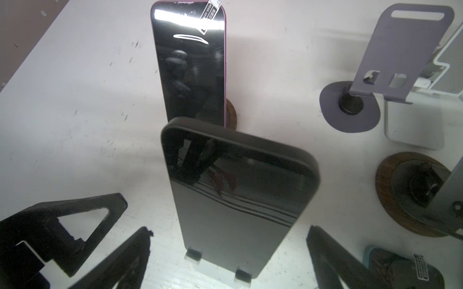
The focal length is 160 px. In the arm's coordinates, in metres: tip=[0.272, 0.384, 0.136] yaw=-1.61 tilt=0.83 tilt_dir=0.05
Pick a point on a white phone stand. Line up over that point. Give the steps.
White phone stand: at (192, 258)
Where the gripper would land: (232, 232)
Offset right in the picture ≈ -0.043 m
Offset up in the picture ≈ -0.029 m
Picture right, in the arm's axes = (cos(yaw), sin(yaw)) = (cos(-1.61), sin(-1.61)) = (-0.039, -0.999)
Picture up, in the arm's axes = (-sin(yaw), cos(yaw)) = (0.999, -0.039)
Move = offset right × picture right + offset up × picture up = -0.043 × (-0.039, -0.999) + (-0.029) × (0.999, -0.039) = (-0.027, 0.044) m
Target = tip + move = (0.272, 0.384) + (-0.027, 0.044) = (0.245, 0.428) m
Distance to move = √((-0.027)² + 0.044²) = 0.052 m
Lined up before moving (within 0.02 m)? 0.052 ≥ 0.02, so no
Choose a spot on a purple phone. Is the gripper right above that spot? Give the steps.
Purple phone: at (192, 70)
Where the gripper would land: (232, 232)
Offset right in the picture ≈ -0.042 m
Offset up in the picture ≈ 0.137 m
Picture right, in the arm's axes = (cos(yaw), sin(yaw)) = (cos(-1.61), sin(-1.61)) = (-0.039, -0.999)
Picture up, in the arm's axes = (-sin(yaw), cos(yaw)) = (0.999, -0.039)
Move = offset right × picture right + offset up × picture up = -0.042 × (-0.039, -0.999) + 0.137 × (0.999, -0.039) = (0.139, 0.037) m
Target = tip + move = (0.272, 0.384) + (0.139, 0.037) = (0.411, 0.421) m
Distance to move = √(0.139² + 0.037²) = 0.144 m
Lined up (within 0.02 m)? 0.144 ≥ 0.02, so no
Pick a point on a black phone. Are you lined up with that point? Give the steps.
Black phone: at (238, 200)
Where the gripper would land: (232, 232)
Offset right in the picture ≈ 0.005 m
Offset up in the picture ≈ 0.018 m
Picture right, in the arm's axes = (cos(yaw), sin(yaw)) = (cos(-1.61), sin(-1.61)) = (-0.039, -0.999)
Picture up, in the arm's axes = (-sin(yaw), cos(yaw)) = (0.999, -0.039)
Move = offset right × picture right + offset up × picture up = 0.005 × (-0.039, -0.999) + 0.018 × (0.999, -0.039) = (0.018, -0.006) m
Target = tip + move = (0.272, 0.384) + (0.018, -0.006) = (0.290, 0.378) m
Distance to move = √(0.018² + (-0.006)²) = 0.019 m
Lined up (within 0.02 m)? 0.019 < 0.02, so yes
